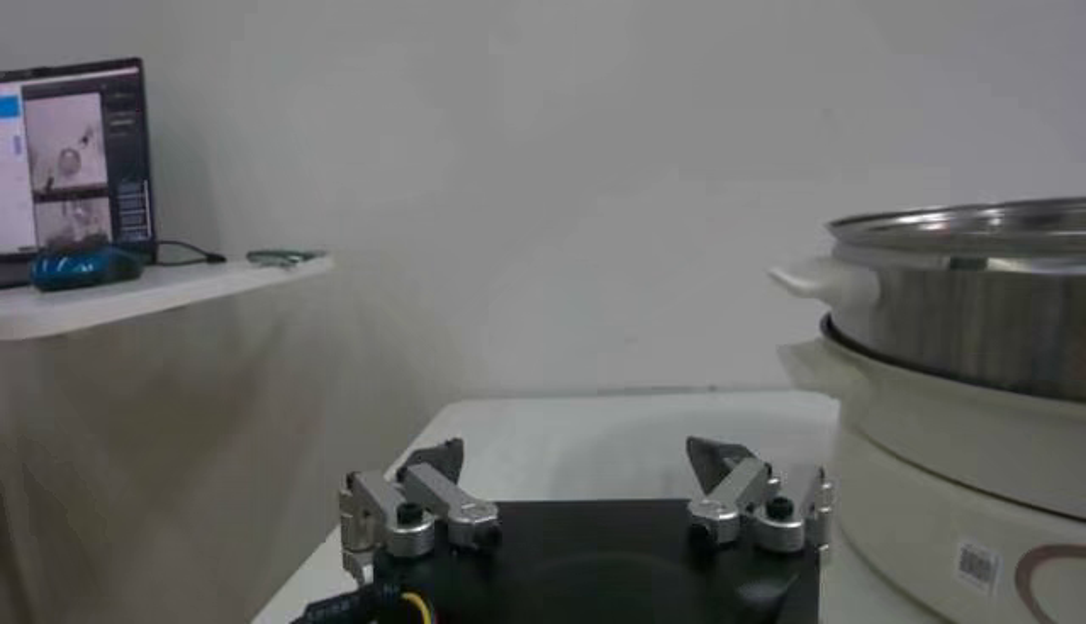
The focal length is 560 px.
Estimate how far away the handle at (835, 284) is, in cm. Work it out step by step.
Real size ≈ 6.2 cm
Endpoints: (781, 268), (878, 297)
Apparent size = sqrt((878 - 781)^2 + (297 - 268)^2) = 101 px
Depth = focal length * real size / apparent size = 560 * 6.2 / 101 = 34.4 cm
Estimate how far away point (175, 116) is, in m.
0.75
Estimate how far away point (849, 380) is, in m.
0.34
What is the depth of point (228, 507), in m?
0.86
